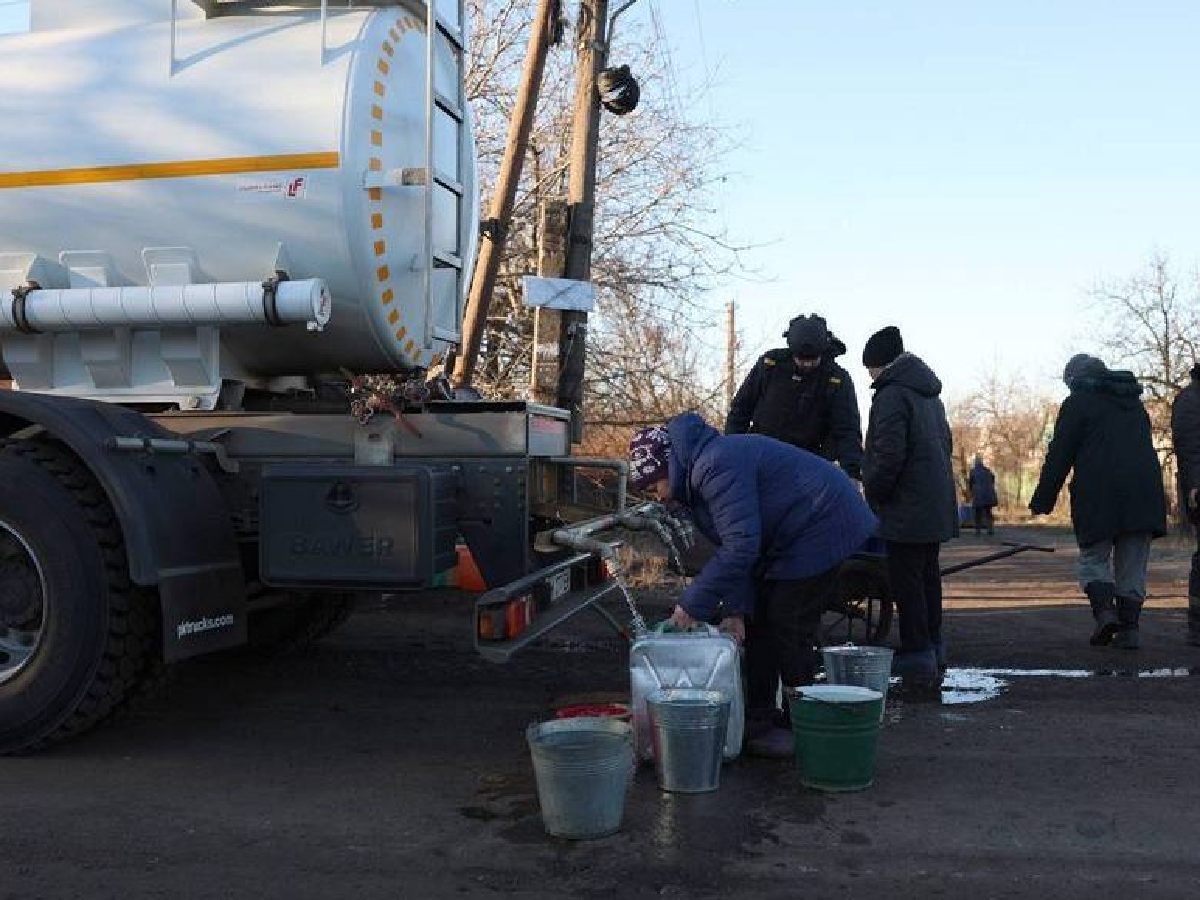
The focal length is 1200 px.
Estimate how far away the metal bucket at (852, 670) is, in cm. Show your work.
Endpoints: (819, 652), (892, 666)
Physical size ≈ 31.3 cm
Apparent size = √((892 - 819)² + (666 - 652)²) = 74 px
Depth = focal length · physical size / apparent size = 1200 · 31.3 / 74 = 507.6 cm
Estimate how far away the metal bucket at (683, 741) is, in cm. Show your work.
Endpoints: (688, 688), (688, 794)
Physical size ≈ 36.3 cm
Apparent size = 794 - 688 = 106 px
Depth = focal length · physical size / apparent size = 1200 · 36.3 / 106 = 410.9 cm
